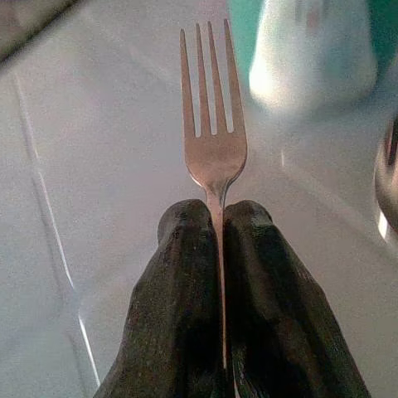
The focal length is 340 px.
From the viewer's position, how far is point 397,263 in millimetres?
114

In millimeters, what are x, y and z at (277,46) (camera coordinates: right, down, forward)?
(32, -63, 141)

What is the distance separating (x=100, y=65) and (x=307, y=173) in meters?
0.224

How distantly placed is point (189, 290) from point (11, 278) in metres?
0.116

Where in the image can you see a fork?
(216, 154)

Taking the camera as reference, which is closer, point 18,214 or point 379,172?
point 379,172

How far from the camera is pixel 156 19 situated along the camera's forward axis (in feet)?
1.124

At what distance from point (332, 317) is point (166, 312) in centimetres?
3.1

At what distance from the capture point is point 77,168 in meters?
0.190

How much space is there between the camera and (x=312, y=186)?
0.143 m

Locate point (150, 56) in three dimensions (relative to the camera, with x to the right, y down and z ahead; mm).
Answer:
(-40, -118, 275)

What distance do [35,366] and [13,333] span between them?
0.019 metres

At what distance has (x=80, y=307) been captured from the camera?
5.01 inches

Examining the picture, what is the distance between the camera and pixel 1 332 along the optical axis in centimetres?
12.7

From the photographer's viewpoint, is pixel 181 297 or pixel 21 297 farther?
pixel 21 297

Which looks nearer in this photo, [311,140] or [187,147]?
[187,147]

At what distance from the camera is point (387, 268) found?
0.371ft

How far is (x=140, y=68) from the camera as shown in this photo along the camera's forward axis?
0.264 metres
